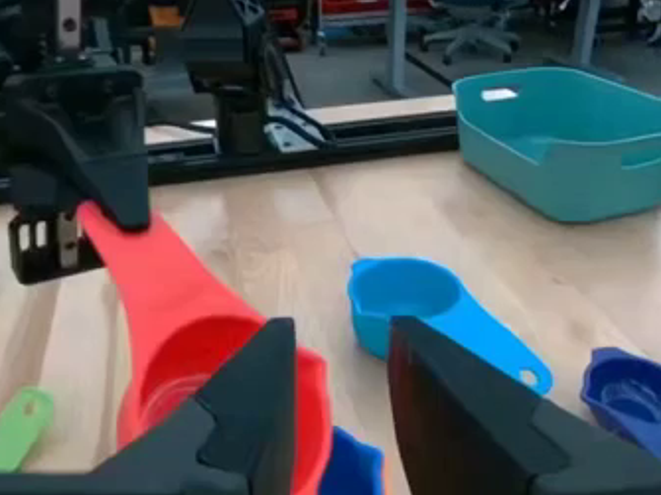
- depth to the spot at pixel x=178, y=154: 64.5 centimetres
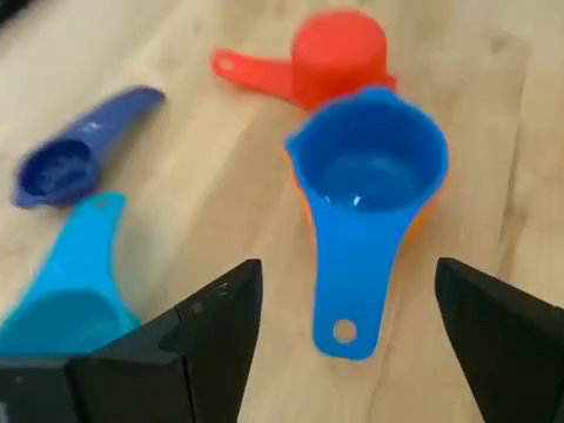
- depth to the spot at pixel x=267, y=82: 30.8 centimetres
